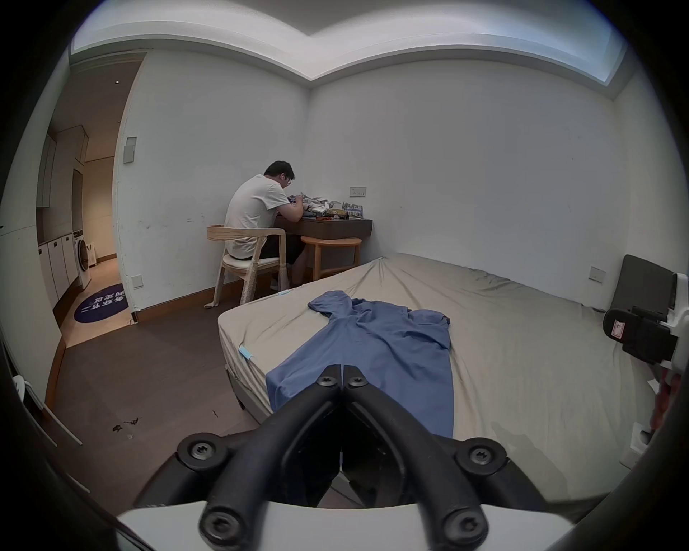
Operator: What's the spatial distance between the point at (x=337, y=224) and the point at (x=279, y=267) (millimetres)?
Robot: 531 millimetres
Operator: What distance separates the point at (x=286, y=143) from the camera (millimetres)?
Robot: 1835 millimetres
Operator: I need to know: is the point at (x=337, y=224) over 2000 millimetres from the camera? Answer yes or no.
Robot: no
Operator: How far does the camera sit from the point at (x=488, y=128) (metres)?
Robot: 1.000 metres
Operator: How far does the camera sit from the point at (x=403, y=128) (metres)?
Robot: 1.385 metres
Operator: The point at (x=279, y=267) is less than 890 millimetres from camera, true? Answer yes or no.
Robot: no
